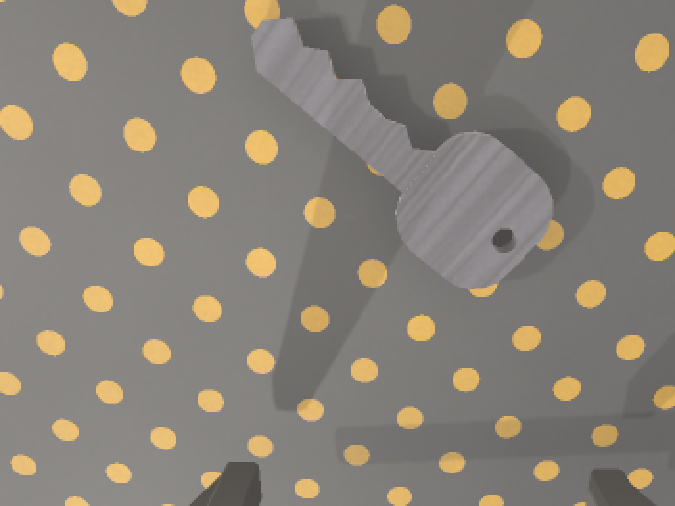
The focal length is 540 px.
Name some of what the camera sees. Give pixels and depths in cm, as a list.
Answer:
- key [432, 184]: 8.2 cm

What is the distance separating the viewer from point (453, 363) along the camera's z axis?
0.094 m

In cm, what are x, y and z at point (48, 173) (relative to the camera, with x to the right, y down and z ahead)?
(-4.5, -1.2, 9.3)

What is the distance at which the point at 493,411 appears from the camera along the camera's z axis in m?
0.096

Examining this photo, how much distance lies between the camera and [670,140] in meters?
0.080

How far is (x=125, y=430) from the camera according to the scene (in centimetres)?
10.5

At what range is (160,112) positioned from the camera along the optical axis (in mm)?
88

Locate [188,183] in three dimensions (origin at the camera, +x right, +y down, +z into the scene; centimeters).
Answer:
(-2.3, -1.0, 9.0)

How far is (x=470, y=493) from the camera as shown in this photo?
10.2cm

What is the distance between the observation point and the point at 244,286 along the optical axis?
94mm

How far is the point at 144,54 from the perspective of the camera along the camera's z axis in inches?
3.38
